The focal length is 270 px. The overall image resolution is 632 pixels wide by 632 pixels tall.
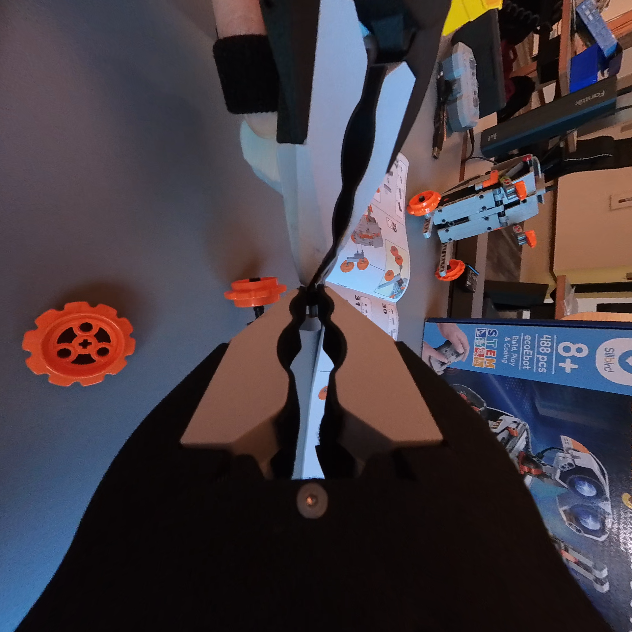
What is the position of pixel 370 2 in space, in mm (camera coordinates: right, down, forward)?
(19, -111, 94)

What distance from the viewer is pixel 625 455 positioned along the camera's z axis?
227 mm

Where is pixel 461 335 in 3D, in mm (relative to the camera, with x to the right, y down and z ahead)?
(188, 26, 341)

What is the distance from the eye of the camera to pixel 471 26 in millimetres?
392

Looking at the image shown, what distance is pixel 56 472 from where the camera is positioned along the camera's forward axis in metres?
0.127

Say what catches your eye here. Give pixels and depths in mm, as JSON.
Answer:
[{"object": "loose orange toothed wheel", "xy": [78, 343], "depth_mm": 124}]

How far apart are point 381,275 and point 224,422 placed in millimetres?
242

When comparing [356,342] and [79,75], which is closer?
[356,342]

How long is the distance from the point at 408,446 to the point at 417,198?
13.35 inches

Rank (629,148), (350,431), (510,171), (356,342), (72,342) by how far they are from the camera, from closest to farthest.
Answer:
(350,431)
(356,342)
(72,342)
(510,171)
(629,148)

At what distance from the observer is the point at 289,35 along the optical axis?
7.4cm

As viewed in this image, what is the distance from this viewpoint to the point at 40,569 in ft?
0.406

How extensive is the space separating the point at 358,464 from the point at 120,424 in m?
0.186

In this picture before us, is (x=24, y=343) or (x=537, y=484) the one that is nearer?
(x=24, y=343)

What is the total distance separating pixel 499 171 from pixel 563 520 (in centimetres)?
38.1

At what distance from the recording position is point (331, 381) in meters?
0.080

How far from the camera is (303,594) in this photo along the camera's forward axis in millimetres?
40

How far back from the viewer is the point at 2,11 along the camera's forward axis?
0.368 ft
